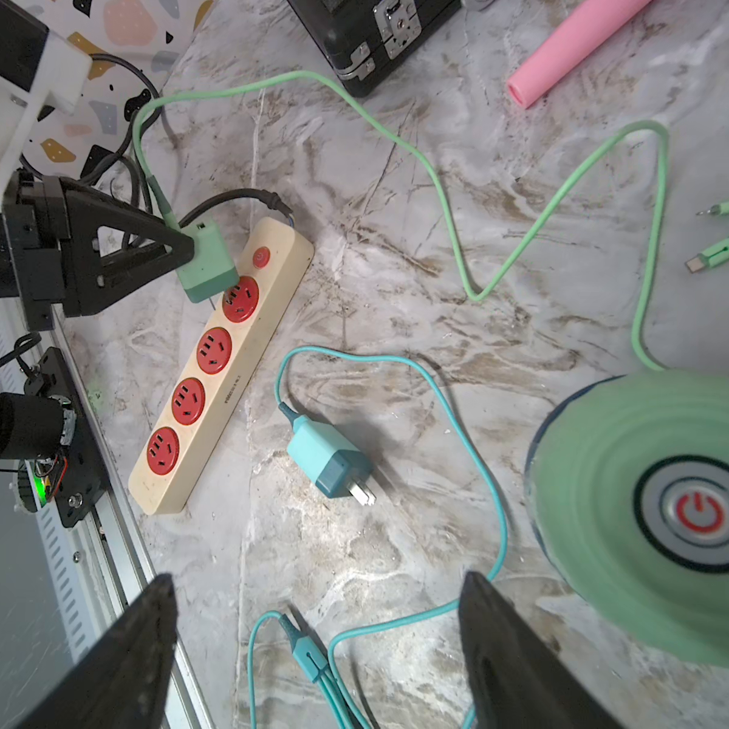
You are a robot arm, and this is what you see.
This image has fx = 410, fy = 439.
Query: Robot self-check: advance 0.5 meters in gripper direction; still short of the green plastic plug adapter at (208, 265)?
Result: No
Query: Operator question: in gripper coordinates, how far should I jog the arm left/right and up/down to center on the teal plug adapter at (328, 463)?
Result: 0.4 centimeters right; 7.4 centimeters down
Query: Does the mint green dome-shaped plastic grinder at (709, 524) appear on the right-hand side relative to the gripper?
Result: Yes
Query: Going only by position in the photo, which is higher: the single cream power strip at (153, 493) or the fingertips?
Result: The single cream power strip at (153, 493)
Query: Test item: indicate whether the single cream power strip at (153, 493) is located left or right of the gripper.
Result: Left
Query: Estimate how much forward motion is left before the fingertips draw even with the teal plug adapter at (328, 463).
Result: 13.4 centimeters
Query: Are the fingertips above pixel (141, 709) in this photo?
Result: Yes
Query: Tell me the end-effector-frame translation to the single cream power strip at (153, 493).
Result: 13.8 centimeters left; 15.3 centimeters down; 19.3 centimeters forward
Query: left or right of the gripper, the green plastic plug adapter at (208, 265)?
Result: Left
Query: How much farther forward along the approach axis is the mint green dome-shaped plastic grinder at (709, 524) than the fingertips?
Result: 1.9 centimeters
